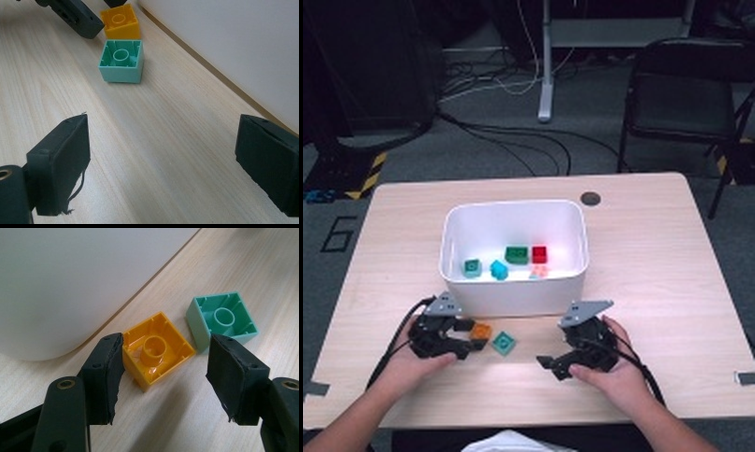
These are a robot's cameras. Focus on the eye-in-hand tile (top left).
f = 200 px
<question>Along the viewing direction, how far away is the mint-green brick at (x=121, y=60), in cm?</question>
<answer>16.2</answer>
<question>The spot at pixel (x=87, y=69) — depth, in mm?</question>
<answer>189</answer>
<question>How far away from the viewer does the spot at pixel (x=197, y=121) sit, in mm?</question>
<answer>154</answer>
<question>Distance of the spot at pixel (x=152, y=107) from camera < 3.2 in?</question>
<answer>Nope</answer>
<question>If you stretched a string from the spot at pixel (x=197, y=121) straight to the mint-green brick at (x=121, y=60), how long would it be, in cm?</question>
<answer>7.6</answer>
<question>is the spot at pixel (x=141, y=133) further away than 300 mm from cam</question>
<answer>Nope</answer>
